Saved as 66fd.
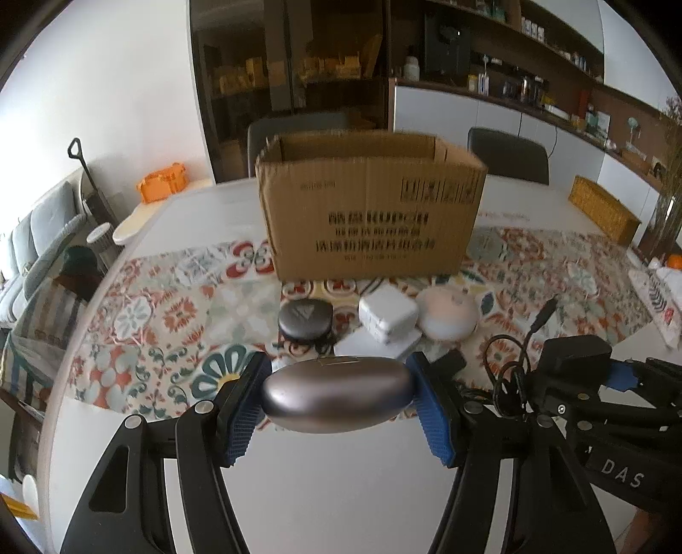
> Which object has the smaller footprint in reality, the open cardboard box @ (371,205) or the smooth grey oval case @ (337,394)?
The smooth grey oval case.
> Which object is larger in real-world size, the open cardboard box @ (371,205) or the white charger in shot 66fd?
The open cardboard box.
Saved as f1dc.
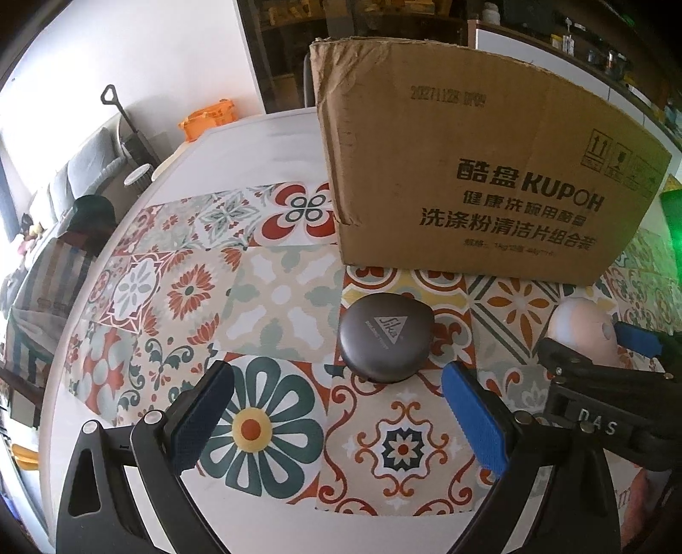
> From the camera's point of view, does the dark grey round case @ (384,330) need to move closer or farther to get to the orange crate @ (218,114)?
Farther.
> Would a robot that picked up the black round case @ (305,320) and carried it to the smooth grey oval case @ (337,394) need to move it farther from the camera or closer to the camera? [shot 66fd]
Closer.
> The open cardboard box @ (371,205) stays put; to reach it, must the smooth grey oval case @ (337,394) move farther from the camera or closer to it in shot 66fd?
Farther.
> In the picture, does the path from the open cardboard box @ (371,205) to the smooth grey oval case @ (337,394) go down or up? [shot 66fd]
Down.
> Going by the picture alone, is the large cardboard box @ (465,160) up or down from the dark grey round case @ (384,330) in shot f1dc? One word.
Up.
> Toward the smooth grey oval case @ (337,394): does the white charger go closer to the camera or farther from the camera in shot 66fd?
Closer.
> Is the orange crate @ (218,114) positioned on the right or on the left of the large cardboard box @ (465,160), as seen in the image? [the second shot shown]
Left.
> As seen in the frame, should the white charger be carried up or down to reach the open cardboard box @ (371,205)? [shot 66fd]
Up.
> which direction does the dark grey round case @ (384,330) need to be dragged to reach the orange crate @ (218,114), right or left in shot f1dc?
Left.
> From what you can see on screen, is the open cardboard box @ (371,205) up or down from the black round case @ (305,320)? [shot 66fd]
Up.
